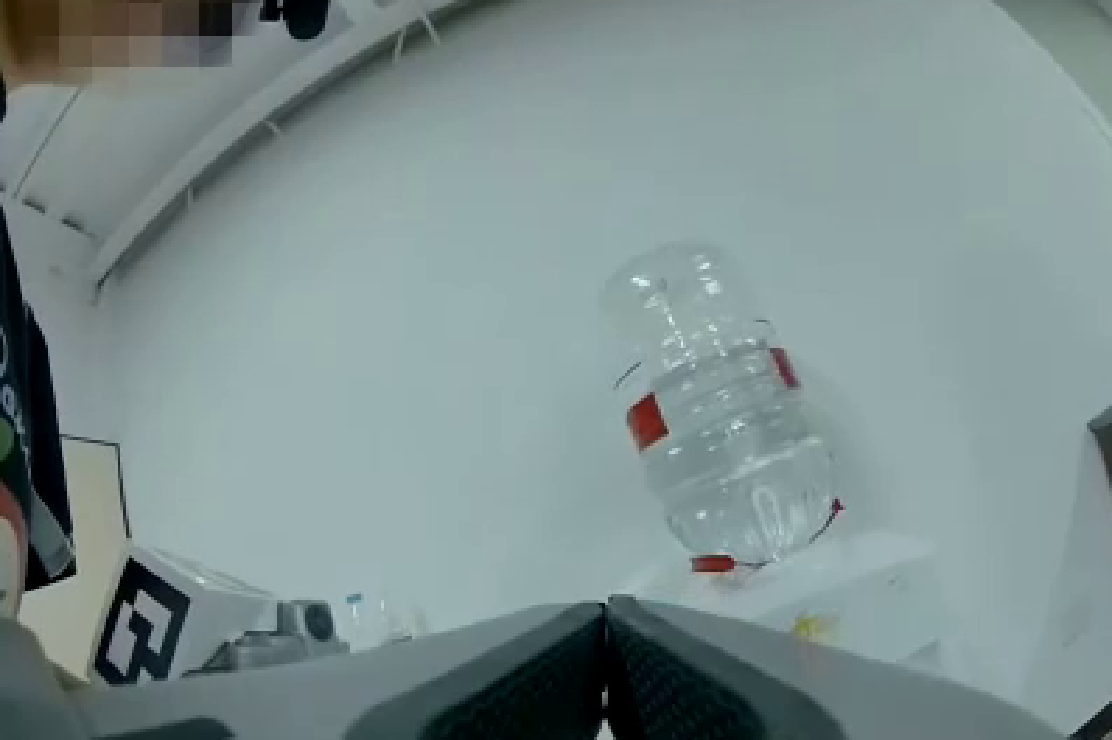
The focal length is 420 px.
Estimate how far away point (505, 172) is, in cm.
99.7
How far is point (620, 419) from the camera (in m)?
0.812
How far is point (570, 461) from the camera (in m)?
0.812
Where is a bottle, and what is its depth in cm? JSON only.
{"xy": [738, 466], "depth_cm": 48.3}
